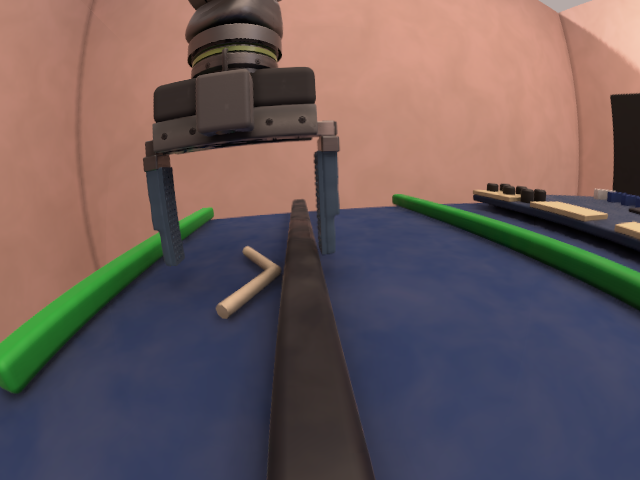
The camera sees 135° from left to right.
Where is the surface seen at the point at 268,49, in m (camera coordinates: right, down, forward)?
(-0.035, -0.128, 0.150)

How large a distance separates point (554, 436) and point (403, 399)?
0.205 feet

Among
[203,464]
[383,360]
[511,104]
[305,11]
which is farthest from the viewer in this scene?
[511,104]

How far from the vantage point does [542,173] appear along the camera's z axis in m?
1.650

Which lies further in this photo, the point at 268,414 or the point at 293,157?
the point at 293,157

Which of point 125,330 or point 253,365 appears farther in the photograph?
point 125,330

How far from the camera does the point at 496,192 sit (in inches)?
17.91

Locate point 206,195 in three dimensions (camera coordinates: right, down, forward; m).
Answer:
(-0.633, -0.248, 1.419)

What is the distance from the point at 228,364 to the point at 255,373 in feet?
0.050

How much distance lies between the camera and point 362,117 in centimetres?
141.0

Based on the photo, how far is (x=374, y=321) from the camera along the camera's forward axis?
0.144m

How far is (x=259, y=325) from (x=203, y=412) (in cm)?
6.6

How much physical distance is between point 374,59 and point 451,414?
5.543 ft

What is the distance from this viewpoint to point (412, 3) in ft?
4.016

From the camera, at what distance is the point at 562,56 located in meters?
1.388

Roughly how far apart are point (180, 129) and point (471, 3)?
2.319 meters

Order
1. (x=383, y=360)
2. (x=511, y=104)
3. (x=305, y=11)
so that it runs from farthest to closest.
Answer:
1. (x=511, y=104)
2. (x=305, y=11)
3. (x=383, y=360)

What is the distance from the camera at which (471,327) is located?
127 mm

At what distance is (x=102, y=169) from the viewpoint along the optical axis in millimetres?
1275

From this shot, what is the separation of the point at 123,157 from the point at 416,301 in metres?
1.751

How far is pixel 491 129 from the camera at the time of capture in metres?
1.510

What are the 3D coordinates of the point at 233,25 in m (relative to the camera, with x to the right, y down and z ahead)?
(-0.054, -0.133, 0.126)

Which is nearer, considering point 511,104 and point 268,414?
point 268,414
